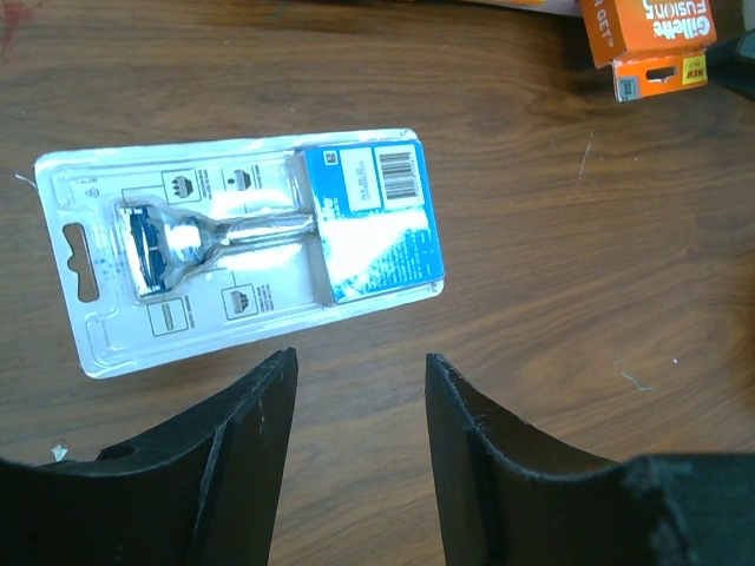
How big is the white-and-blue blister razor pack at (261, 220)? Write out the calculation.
Physical size ~ 18.9 cm
Endpoints: (58, 270), (428, 180)
Size in the image = sqrt((428 - 58)**2 + (270 - 180)**2) = 381 px
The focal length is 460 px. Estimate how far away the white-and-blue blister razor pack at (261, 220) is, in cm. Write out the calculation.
Depth = focal length * physical size / size in the image = 460 * 18.9 / 381 = 22.8 cm
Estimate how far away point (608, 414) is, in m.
0.36
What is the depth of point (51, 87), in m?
0.20
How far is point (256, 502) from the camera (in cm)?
10.0
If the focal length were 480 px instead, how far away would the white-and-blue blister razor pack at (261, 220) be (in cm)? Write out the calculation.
Depth = focal length * physical size / size in the image = 480 * 18.9 / 381 = 23.8 cm
